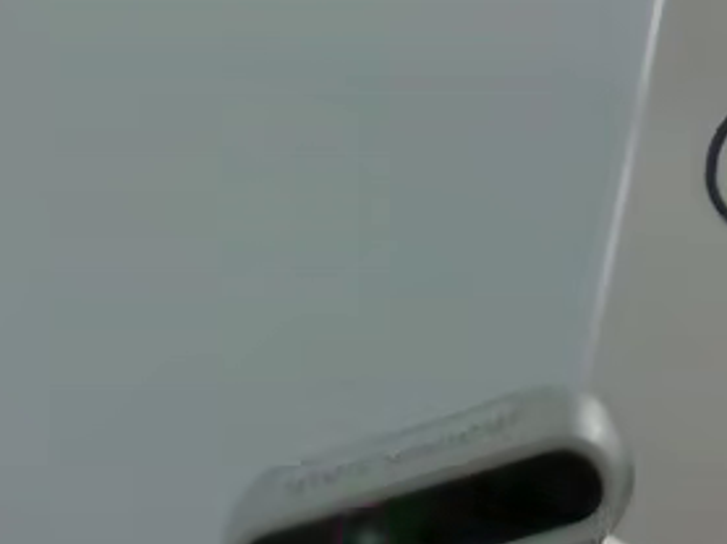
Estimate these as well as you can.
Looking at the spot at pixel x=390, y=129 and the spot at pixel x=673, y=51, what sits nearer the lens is the spot at pixel x=390, y=129.
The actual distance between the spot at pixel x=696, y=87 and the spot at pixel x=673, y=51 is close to 5 centimetres.
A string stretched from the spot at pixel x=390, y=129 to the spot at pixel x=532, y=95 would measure 7 centimetres.
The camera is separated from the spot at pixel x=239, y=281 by 81 centimetres.
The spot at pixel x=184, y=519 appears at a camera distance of 78 centimetres.
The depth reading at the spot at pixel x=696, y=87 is 175 centimetres.
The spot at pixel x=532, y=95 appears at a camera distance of 83 centimetres.
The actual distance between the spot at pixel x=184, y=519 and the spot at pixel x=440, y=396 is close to 14 centimetres.
